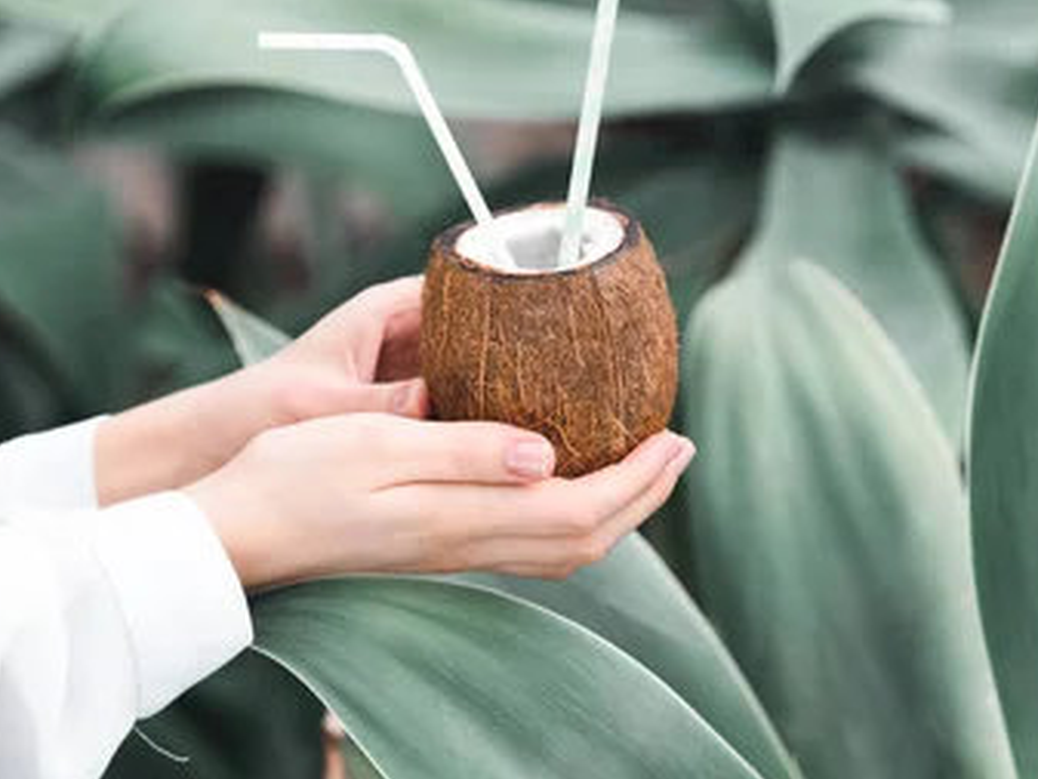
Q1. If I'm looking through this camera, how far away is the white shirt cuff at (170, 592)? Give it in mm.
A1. About 1082 millimeters.

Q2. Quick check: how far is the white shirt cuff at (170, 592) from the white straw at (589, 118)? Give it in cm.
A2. Roughly 24.2 centimeters in a straight line.

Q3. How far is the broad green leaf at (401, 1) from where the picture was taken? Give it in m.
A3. Approximately 1.518 meters.

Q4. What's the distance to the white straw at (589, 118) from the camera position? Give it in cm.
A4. It's 113.0 centimeters away.

